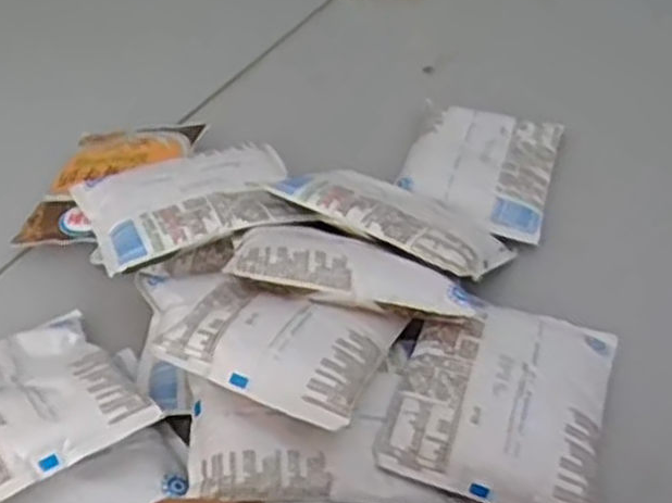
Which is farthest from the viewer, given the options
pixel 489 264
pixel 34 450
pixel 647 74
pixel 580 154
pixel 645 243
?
pixel 645 243

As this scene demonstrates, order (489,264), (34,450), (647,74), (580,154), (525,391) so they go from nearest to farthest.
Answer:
1. (34,450)
2. (525,391)
3. (489,264)
4. (647,74)
5. (580,154)

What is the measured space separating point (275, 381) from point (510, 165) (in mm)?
252

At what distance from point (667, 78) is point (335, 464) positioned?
1.123 meters

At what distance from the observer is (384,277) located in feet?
1.436

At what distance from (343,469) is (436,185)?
0.703 feet

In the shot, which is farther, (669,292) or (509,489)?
(669,292)

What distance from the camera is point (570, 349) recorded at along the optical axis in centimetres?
45.3

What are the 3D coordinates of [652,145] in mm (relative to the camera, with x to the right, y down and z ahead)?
(532, -180, 1490)

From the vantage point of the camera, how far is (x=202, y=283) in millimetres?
456

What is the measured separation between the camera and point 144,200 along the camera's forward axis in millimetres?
485

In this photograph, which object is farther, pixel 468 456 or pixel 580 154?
pixel 580 154

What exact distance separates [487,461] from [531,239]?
171mm

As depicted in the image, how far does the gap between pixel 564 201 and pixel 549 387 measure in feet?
4.123

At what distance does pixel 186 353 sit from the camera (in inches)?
15.34

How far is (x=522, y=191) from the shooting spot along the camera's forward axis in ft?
1.779

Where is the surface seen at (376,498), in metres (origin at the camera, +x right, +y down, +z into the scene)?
(0.018, 0.109, 0.389)

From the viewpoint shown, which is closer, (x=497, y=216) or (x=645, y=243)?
(x=497, y=216)

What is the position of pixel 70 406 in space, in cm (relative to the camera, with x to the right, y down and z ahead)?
(-12.0, 7.0, 38.3)

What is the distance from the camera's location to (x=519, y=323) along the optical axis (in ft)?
1.519

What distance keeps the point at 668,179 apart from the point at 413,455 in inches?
51.55

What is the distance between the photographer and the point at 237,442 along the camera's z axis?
0.386 m

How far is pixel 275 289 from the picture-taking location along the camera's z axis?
1.407ft
